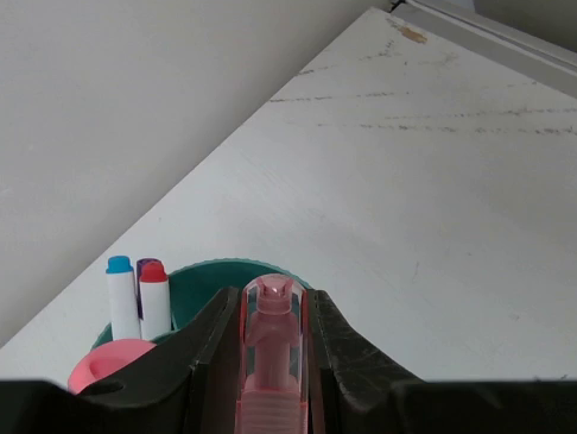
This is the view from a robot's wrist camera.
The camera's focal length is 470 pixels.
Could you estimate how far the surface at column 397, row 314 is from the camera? 11.3 inches
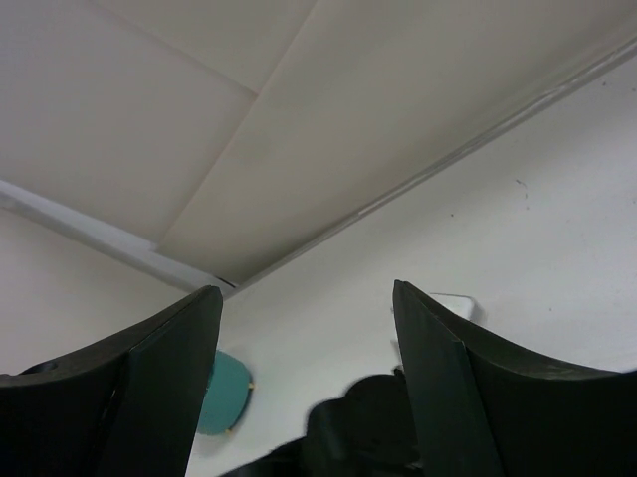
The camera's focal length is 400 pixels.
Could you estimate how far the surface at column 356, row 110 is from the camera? 25.5 inches
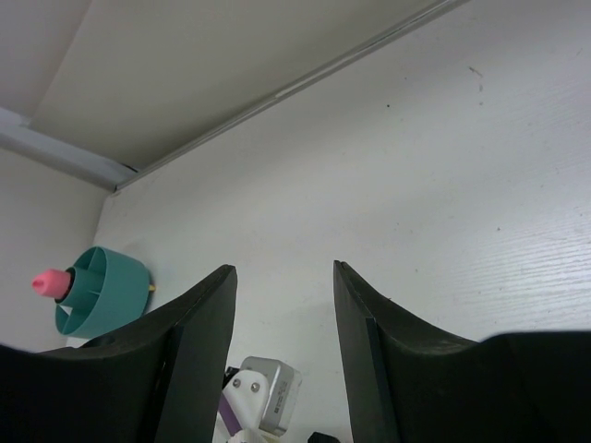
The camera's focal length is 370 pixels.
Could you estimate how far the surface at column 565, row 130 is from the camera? 13.5 inches
